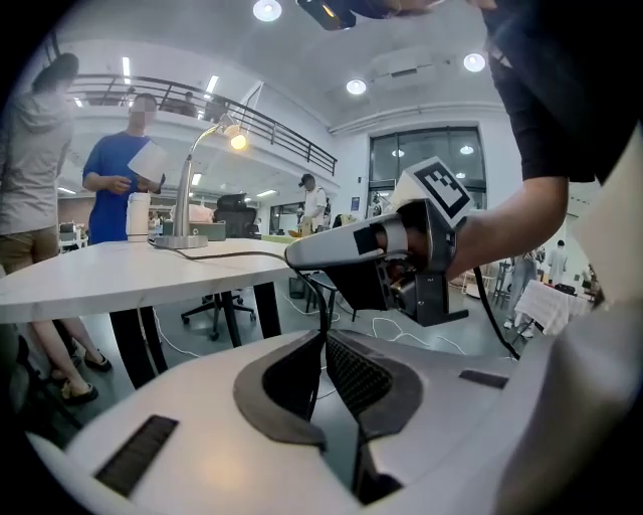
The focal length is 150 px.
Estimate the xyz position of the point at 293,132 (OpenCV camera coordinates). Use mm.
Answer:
(-751, -3405, 3410)

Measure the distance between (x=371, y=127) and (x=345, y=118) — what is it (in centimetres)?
98.9

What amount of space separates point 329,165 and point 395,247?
559.1cm

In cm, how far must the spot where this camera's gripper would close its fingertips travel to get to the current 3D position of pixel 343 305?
170.6

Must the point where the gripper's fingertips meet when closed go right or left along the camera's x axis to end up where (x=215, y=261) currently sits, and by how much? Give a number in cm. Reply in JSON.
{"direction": "left", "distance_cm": 17.5}

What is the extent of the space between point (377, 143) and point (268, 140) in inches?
140.10

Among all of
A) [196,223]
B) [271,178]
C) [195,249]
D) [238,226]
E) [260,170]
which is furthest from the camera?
[271,178]

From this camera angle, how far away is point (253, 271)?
0.171m

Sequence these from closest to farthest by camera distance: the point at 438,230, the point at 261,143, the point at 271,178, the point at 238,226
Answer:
1. the point at 438,230
2. the point at 238,226
3. the point at 261,143
4. the point at 271,178

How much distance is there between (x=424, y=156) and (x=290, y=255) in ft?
17.521

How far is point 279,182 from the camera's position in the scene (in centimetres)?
426.4

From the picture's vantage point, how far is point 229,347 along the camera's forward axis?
2.847 feet

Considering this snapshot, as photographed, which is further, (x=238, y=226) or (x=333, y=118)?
(x=333, y=118)

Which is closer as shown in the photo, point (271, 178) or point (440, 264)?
point (440, 264)

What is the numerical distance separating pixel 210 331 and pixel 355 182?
5091mm

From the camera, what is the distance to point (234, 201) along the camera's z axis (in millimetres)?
1272

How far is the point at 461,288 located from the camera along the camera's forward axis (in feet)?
7.746

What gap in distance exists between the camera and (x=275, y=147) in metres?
2.934

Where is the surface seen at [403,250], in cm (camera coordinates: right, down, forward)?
(7.3, -0.5, 12.5)

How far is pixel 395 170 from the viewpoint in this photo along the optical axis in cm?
403.0

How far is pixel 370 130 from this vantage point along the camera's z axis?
3981mm

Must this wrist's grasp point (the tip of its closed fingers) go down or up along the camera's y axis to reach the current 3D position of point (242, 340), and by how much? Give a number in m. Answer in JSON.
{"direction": "down", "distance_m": 0.572}

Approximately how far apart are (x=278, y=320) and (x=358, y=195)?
484.2cm

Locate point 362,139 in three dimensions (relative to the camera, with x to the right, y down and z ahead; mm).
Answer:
(1357, -3931, 4217)

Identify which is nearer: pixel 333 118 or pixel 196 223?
pixel 196 223

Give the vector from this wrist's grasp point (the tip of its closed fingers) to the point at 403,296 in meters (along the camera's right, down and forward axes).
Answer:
(0.067, -0.017, 0.017)

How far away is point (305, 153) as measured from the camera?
3.944 meters
